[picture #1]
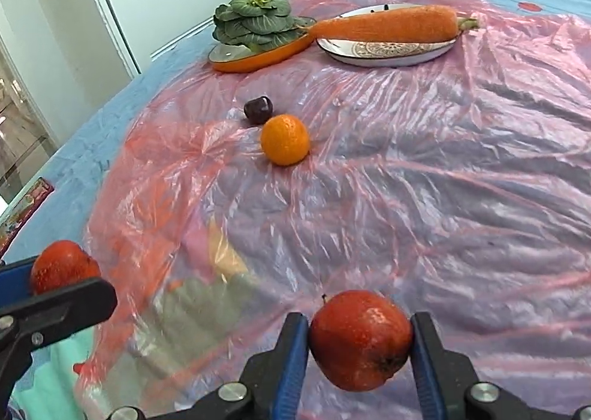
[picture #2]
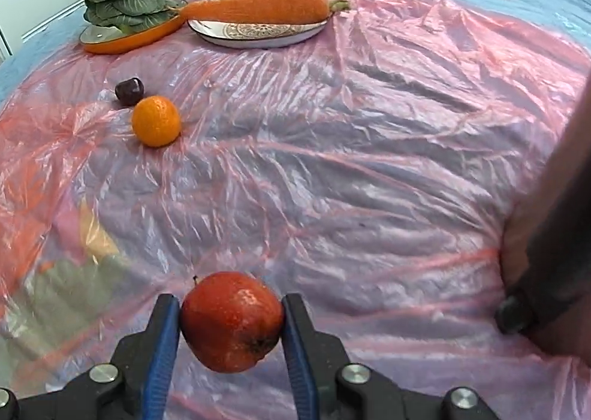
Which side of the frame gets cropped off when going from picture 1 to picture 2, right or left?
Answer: left
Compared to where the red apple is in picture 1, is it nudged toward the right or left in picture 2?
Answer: left
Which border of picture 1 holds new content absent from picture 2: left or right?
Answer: left
